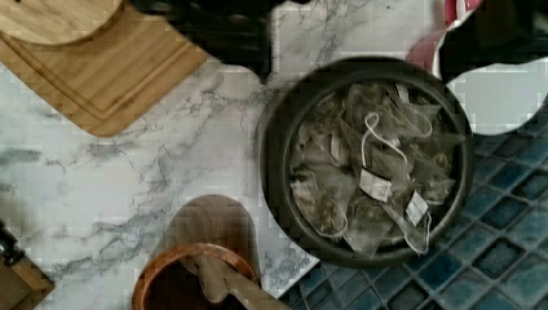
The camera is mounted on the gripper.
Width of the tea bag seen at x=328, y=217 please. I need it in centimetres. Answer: 2.3
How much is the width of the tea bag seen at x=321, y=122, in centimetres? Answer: 3.1
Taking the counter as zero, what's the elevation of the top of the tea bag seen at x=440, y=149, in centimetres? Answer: 15.0
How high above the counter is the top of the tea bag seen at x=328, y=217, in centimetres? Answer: 14.7
